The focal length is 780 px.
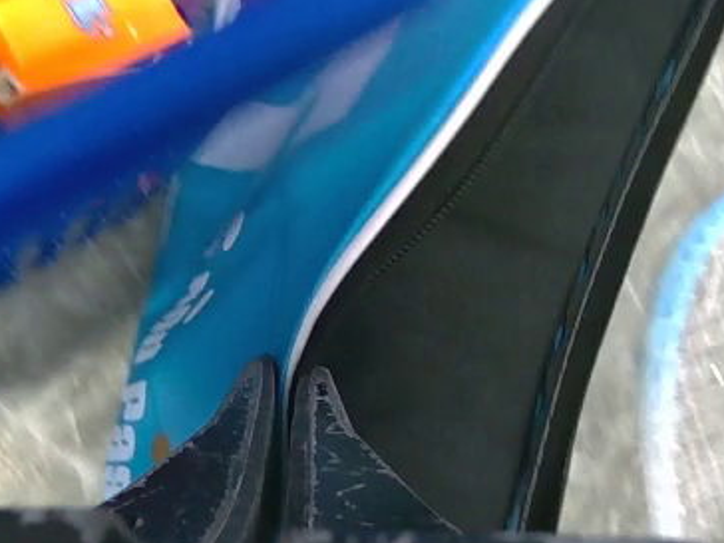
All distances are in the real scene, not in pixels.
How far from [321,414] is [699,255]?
0.311 meters

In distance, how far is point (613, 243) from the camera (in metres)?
0.355

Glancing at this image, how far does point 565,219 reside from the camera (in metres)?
0.343

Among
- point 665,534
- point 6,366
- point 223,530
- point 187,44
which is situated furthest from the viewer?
point 665,534

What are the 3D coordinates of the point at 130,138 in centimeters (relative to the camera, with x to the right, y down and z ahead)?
(-2.9, -1.6, 9.5)

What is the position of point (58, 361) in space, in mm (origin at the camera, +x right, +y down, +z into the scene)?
(-110, 33, 277)

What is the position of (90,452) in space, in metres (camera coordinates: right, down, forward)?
(-0.098, 0.066, 0.276)

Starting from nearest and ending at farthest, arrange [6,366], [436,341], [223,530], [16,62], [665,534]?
[223,530], [16,62], [6,366], [436,341], [665,534]

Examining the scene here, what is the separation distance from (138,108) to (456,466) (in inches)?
9.73

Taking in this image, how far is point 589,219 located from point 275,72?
0.884ft

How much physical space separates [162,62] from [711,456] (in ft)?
1.109

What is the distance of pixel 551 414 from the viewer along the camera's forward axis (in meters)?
0.335

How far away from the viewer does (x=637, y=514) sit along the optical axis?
34.1 cm

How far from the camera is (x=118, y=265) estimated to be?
289 millimetres

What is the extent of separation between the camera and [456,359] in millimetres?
317

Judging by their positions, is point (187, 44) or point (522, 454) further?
point (522, 454)

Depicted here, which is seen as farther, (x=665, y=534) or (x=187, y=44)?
(x=665, y=534)

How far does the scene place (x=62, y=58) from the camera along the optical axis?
17.6cm

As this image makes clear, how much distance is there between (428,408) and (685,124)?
0.619 feet

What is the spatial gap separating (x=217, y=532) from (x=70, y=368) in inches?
8.96

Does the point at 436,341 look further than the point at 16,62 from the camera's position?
Yes

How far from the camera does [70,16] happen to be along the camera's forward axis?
0.178 metres

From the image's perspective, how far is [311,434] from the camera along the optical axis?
0.104 meters
